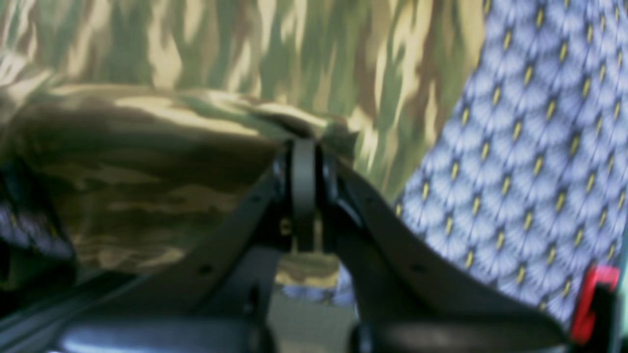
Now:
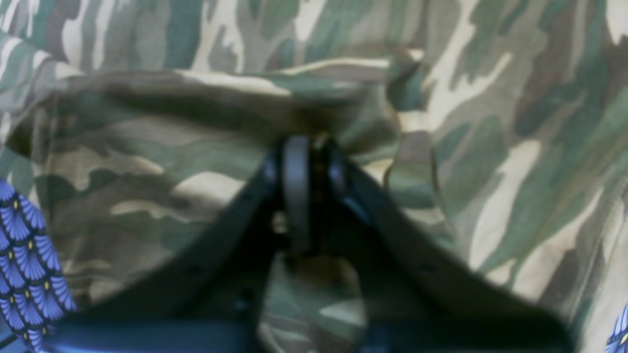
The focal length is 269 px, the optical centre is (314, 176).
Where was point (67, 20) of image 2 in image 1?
out of view
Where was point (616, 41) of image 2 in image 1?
out of view
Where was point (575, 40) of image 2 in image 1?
out of view
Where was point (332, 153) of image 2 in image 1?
on the gripper
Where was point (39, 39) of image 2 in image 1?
out of view
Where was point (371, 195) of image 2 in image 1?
on the gripper
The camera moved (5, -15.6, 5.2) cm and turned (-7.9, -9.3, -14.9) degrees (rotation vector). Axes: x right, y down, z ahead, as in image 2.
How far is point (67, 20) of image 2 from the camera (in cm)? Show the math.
In image 1: out of view, so can't triangulate
Estimated depth ≈ 13.1 cm
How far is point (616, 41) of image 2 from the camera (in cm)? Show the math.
In image 1: out of view, so can't triangulate
Estimated depth ≈ 9.0 cm
